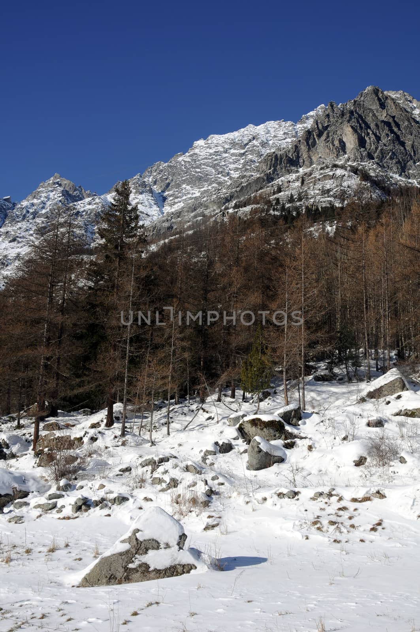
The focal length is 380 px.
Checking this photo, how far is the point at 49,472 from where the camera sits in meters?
14.0

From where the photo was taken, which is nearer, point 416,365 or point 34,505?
point 34,505

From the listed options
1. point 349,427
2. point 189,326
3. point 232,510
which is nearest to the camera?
point 232,510

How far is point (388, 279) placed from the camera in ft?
104

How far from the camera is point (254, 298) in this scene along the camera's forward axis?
26.0m

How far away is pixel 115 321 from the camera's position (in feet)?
75.3

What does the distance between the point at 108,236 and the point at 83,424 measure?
1207 cm

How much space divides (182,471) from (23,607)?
8.16 m

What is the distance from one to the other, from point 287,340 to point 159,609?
17.7 m

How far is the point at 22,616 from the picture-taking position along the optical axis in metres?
4.59

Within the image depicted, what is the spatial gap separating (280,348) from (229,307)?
625 centimetres

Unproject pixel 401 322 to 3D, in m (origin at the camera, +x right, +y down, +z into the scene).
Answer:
(14.50, 0.49, 28.75)

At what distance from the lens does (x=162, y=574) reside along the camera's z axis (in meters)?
6.05

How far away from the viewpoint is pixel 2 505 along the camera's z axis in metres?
11.3

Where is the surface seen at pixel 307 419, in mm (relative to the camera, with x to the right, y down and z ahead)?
(3967, 4233, 15508)

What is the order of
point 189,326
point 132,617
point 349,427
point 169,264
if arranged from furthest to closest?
point 169,264 → point 189,326 → point 349,427 → point 132,617

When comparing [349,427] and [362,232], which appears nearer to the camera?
[349,427]

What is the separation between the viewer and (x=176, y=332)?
902 inches

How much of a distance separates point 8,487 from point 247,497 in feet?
24.6

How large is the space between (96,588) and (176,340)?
57.6 feet

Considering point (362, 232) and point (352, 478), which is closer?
point (352, 478)

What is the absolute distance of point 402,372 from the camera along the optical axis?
2180 centimetres

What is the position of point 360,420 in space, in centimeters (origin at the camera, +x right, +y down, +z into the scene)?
(559, 388, 1412)
